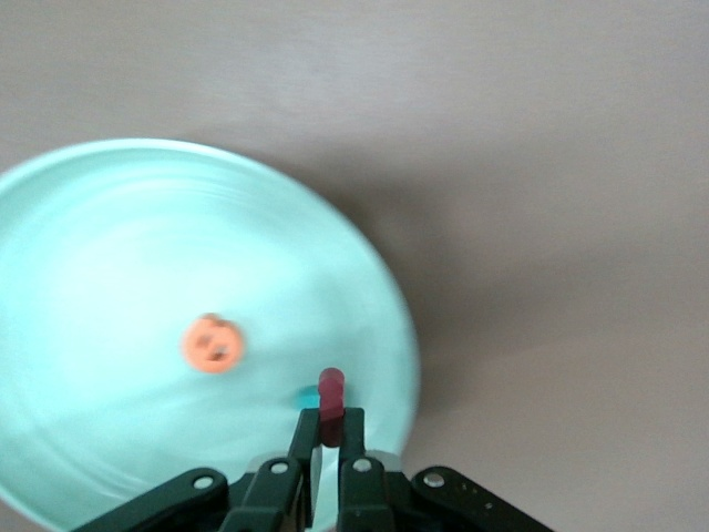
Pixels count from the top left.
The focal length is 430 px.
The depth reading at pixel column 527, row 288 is 0.199 m.
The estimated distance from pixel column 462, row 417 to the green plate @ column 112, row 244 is 0.182 m.
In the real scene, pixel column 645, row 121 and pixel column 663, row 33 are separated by 0.033 m, point to point.
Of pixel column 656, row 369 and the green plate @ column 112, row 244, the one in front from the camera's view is the green plate @ column 112, row 244.
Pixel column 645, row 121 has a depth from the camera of 0.181 m.
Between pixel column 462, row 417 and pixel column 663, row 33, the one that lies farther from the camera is pixel column 462, row 417.
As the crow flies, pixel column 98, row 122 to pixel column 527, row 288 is 0.197 m.
